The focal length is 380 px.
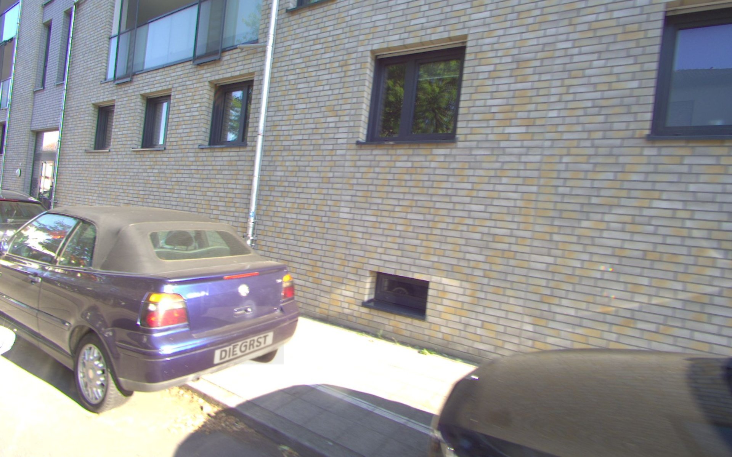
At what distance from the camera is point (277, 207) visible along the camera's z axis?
20.0ft

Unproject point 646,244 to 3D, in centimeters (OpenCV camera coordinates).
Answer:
(266, 5, 360)

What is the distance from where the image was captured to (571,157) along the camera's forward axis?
3933mm

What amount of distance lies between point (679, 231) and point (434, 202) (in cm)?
240

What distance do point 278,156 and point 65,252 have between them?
3.49 metres

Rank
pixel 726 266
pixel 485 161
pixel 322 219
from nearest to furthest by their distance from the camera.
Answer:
pixel 726 266 → pixel 485 161 → pixel 322 219

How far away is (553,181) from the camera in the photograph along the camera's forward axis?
158 inches

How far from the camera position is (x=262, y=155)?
20.7ft

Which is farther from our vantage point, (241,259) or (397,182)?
(397,182)

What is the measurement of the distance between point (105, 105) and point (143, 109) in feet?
7.19

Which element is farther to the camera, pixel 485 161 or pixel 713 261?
pixel 485 161

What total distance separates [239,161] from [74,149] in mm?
7337

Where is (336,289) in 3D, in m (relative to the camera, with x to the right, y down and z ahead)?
(-0.45, 0.70, 5.38)

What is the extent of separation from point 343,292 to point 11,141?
1598cm

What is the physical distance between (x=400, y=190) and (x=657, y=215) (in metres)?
2.70

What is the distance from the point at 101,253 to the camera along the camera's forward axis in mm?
2945

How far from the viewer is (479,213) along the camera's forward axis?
14.4 ft

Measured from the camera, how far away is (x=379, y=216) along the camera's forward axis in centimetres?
506

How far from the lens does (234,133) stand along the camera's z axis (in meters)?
7.69

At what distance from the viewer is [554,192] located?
4.01 meters

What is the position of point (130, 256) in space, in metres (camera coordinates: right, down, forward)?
(-1.75, 0.13, 2.78)

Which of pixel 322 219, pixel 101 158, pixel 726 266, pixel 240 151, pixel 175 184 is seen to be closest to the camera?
pixel 726 266

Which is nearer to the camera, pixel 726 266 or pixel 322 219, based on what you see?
pixel 726 266
